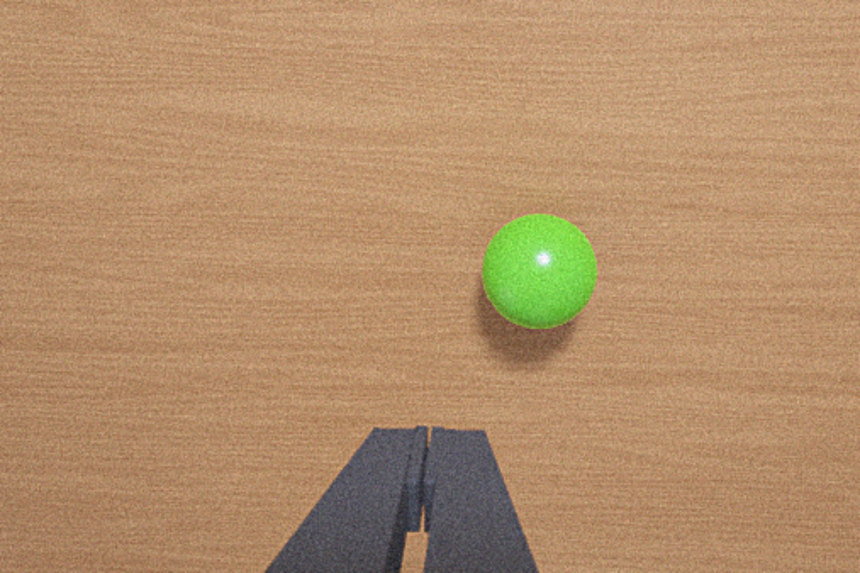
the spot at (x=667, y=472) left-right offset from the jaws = Right 8.2 cm
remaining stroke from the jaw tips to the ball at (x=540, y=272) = 11.3 cm
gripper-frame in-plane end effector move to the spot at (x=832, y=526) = Right 15.4 cm, down 13.2 cm
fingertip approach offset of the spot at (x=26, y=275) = 15.3 cm
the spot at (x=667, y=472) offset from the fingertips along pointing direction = 15.2 cm
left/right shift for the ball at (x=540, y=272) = Right 2.5 cm
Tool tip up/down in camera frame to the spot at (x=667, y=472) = Down
